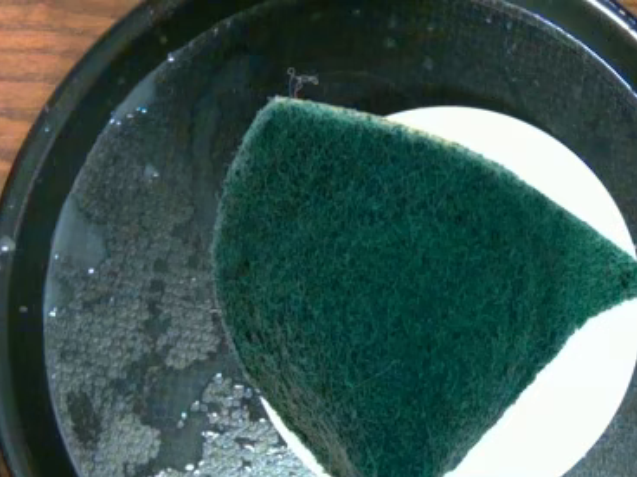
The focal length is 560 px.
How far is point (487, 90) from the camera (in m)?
0.27
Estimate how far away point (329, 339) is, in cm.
8.1
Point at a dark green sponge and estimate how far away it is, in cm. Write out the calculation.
Position in the image: (412, 279)
Edge pixels: (239, 153), (508, 405)
Size in the image = √((508 - 239)² + (405 - 153)²) = 369 px
Physical size ≈ 5.8 cm
Depth = focal length × physical size / size in the image = 560 × 5.8 / 369 = 8.8 cm
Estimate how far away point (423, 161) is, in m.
0.09
